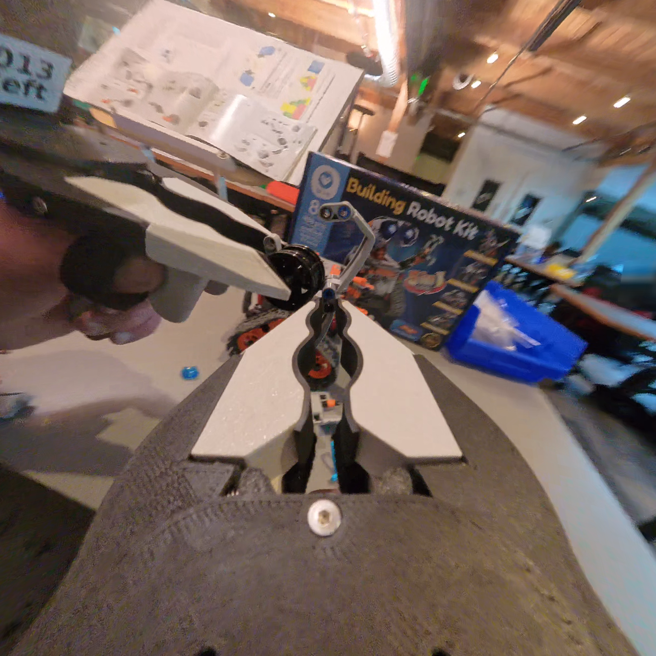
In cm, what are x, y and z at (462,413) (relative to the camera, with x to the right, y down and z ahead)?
(3.6, 2.3, 7.4)

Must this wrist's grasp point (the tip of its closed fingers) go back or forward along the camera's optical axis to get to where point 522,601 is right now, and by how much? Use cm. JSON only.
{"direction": "back", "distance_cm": 11.2}

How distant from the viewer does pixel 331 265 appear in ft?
1.114

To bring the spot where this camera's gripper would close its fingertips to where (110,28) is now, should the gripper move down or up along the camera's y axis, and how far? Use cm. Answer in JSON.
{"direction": "up", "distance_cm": 187.2}

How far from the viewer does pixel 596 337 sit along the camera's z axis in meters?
2.012

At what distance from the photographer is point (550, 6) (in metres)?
3.393

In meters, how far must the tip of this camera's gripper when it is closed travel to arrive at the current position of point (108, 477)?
0.189

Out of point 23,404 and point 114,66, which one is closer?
point 23,404

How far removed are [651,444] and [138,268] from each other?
3.404 metres

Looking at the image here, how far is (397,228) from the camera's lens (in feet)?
1.365

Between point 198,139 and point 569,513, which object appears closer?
point 569,513

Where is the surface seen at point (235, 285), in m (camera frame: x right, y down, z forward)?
(-0.043, -0.020, 0.130)

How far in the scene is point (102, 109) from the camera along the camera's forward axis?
1.470 feet

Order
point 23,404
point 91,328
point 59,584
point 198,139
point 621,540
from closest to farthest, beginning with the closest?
point 59,584
point 91,328
point 23,404
point 621,540
point 198,139

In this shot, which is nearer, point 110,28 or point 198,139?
point 198,139

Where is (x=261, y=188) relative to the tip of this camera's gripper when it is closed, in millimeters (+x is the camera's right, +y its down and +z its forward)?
(-479, -985, 1819)

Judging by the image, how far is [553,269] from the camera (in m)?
3.940

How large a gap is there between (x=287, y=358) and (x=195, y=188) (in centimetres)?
14.7

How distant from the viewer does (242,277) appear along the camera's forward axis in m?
0.127

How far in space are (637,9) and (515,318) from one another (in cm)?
487.3

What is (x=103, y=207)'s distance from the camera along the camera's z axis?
4.28 inches

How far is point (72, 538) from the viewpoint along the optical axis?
0.141 meters

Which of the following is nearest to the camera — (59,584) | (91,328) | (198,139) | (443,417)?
(443,417)

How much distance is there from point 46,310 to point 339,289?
16.2cm

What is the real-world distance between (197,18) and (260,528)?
808 mm

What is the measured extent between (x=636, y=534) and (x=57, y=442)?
0.545 meters

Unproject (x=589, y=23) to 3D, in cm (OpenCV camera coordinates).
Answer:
(332.1, -386.7, 349.0)
